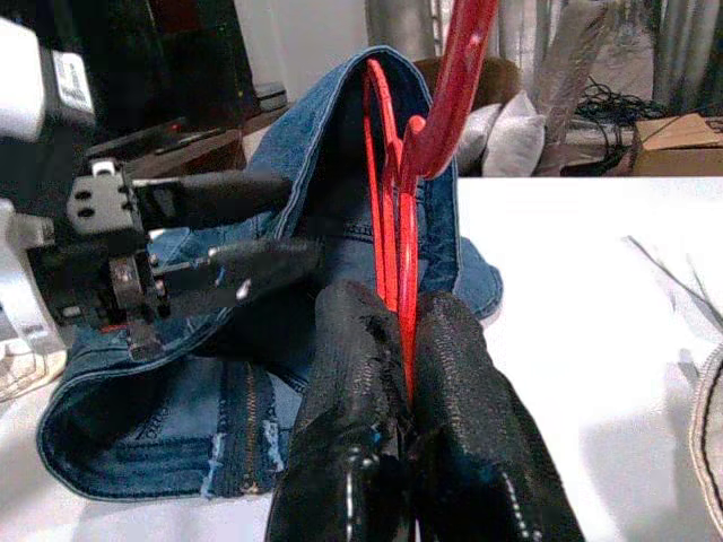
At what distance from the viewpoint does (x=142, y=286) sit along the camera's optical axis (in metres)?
0.18

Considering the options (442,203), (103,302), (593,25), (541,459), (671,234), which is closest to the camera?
(541,459)

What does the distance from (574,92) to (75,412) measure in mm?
1244

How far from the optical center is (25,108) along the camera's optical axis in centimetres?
12.0

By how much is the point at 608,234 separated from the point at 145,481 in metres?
0.44

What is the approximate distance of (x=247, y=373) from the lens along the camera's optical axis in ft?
0.98

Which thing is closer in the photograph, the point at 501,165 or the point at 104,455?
the point at 104,455

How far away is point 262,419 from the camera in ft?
0.90

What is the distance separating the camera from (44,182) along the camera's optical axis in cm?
13.7

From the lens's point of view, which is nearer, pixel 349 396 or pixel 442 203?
pixel 349 396

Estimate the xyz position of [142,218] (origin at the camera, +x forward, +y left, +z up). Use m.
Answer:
(0.207, 0.101, 0.022)

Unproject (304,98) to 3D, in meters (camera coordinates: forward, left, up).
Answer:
(0.241, 0.031, 0.090)

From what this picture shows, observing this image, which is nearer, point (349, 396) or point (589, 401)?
point (349, 396)

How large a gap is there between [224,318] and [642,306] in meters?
0.30

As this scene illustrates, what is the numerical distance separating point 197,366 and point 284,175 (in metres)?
0.15

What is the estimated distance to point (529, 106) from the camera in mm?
1297

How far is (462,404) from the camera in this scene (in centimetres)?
6.1

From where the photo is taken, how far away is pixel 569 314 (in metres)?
0.35

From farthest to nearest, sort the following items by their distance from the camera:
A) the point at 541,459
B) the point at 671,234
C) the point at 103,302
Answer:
the point at 671,234 → the point at 103,302 → the point at 541,459

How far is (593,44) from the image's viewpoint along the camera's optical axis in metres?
1.08

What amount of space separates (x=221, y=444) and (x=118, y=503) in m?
0.07

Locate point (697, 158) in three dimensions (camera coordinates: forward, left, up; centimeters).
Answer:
(104.3, -77.3, 25.2)

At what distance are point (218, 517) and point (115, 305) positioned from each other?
0.447 feet
